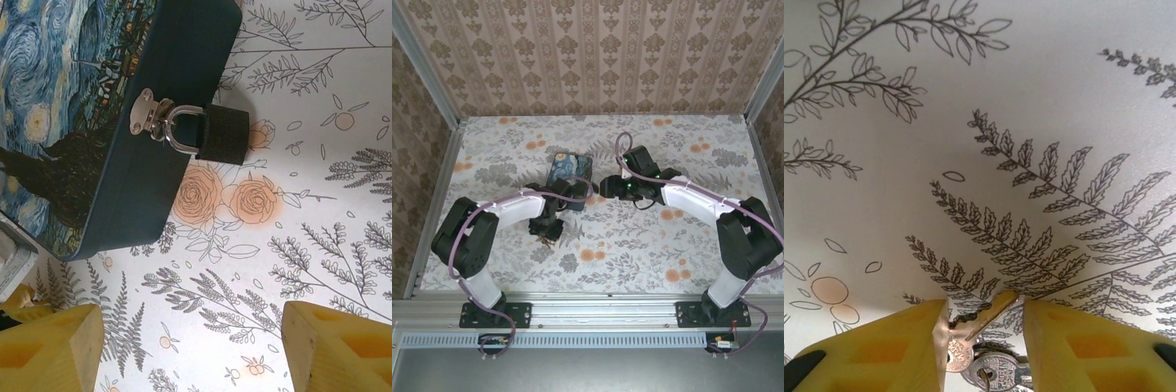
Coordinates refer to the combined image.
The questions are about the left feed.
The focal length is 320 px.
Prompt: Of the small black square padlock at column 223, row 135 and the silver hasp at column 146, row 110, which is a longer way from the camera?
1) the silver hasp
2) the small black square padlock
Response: 2

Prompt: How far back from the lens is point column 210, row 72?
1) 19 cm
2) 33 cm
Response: 1

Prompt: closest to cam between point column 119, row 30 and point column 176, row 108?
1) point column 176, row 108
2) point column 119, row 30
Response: 2

